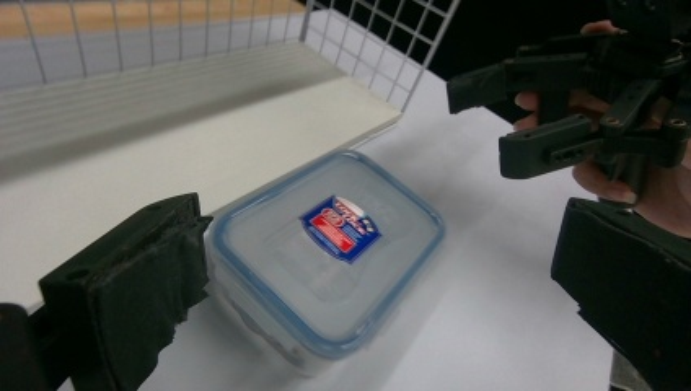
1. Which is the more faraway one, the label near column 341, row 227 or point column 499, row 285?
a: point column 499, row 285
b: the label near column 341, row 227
a: point column 499, row 285
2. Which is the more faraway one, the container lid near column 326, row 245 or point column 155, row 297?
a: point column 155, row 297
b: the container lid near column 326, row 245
b: the container lid near column 326, row 245
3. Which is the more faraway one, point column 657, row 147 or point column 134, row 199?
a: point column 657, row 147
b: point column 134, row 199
b: point column 134, row 199
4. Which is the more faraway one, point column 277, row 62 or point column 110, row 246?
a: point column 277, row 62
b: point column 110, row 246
a: point column 277, row 62
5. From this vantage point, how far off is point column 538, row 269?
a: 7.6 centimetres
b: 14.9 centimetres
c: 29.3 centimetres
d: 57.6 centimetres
c: 29.3 centimetres
